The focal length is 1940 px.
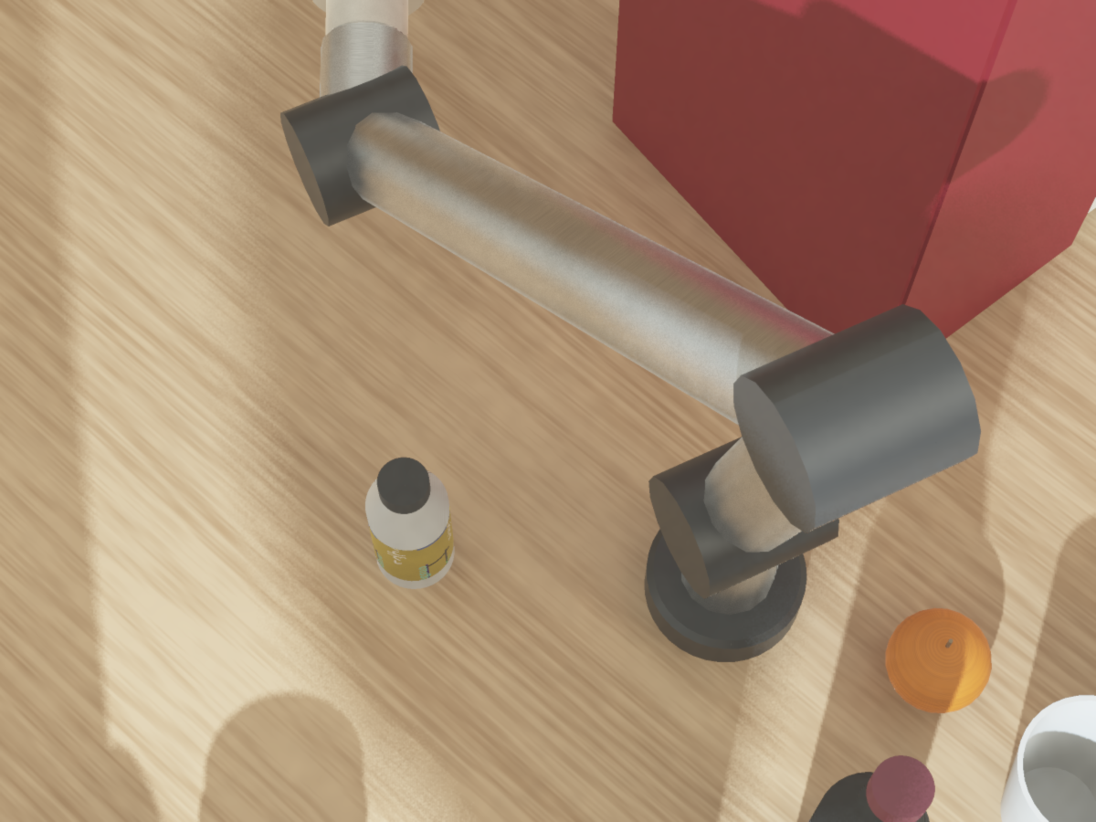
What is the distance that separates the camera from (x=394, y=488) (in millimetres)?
1105

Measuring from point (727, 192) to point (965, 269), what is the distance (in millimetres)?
167

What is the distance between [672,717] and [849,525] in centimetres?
16.8

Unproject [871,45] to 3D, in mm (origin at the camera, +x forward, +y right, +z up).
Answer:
(996, 166, 187)

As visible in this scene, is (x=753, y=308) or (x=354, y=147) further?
(x=354, y=147)

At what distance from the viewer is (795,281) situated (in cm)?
124.7

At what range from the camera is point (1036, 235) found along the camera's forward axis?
1221 mm

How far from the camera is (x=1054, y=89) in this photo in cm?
101.4

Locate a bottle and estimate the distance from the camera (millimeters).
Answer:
(410, 524), 1120 millimeters

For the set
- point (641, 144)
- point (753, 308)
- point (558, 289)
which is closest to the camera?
point (753, 308)

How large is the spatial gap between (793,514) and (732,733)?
0.353m

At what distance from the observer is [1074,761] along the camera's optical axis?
1139mm

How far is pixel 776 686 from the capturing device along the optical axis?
117.8 cm

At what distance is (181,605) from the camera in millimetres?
1198

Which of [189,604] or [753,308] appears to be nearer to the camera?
[753,308]

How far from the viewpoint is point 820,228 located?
1171mm

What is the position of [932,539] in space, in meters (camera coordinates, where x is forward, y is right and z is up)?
(1.217, 0.241, -0.080)

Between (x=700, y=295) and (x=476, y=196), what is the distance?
0.187 meters
